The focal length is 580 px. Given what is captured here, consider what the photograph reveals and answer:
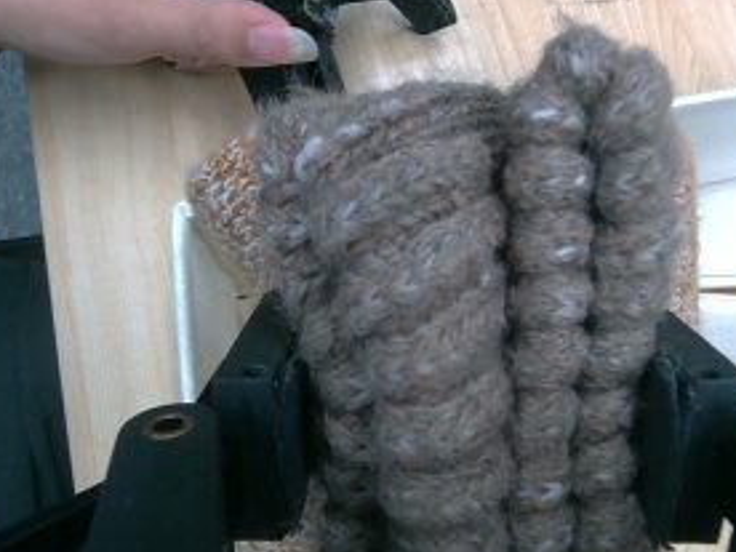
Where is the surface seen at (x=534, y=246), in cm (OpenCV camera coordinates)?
(2.1, -0.4, 7.3)

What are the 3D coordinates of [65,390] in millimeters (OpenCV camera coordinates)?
(-133, 51, 261)

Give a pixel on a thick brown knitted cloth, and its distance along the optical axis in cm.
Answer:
(478, 326), 7.1 cm

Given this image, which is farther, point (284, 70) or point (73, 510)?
point (284, 70)

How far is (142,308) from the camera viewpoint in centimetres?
27.2

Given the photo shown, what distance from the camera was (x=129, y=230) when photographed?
0.282 metres

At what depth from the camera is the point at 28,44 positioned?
241 mm

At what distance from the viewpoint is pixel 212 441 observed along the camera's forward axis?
0.213 feet

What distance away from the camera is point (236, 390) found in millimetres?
72

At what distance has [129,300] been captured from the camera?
273 mm

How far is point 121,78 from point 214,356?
183mm

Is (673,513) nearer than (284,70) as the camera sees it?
Yes

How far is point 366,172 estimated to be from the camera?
7.1 centimetres

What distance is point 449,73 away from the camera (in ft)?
1.050

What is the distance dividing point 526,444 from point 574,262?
0.024 metres

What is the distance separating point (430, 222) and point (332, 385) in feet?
0.082

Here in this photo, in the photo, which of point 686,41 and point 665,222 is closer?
point 665,222

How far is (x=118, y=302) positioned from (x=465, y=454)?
0.238 meters
